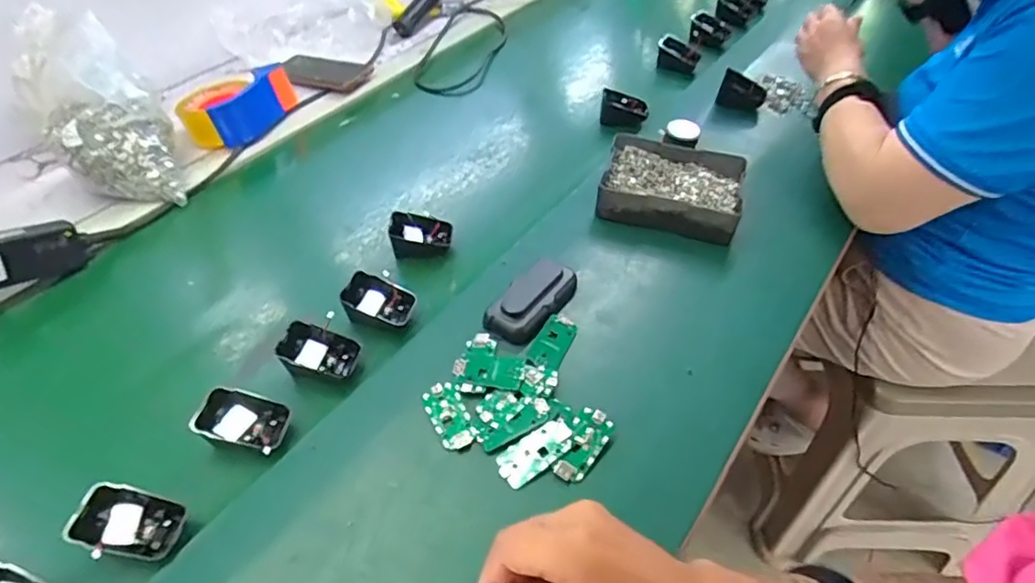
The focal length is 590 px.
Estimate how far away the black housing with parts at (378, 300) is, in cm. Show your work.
Endpoints: (340, 291), (412, 316)
Real size ≈ 7.5 cm
Size in pixels = √((412 - 340)² + (316 - 291)²) = 76 px
Depth = focal length × real size / size in pixels = 590 × 7.5 / 76 = 58.2 cm
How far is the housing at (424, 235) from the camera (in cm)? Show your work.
Endpoints: (388, 232), (452, 232)
Real size ≈ 7.1 cm
Size in pixels = 452 - 388 = 64 px
Depth = focal length × real size / size in pixels = 590 × 7.1 / 64 = 65.5 cm
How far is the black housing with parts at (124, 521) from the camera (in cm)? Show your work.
Endpoints: (67, 522), (185, 521)
Real size ≈ 8.7 cm
Size in pixels = √((185 - 67)² + (522 - 521)²) = 118 px
Depth = focal length × real size / size in pixels = 590 × 8.7 / 118 = 43.5 cm
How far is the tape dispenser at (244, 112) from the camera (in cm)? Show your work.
Endpoints: (187, 131), (293, 86)
Real size ≈ 16.3 cm
Size in pixels = √((293 - 187)² + (131 - 86)²) = 115 px
Depth = focal length × real size / size in pixels = 590 × 16.3 / 115 = 83.6 cm
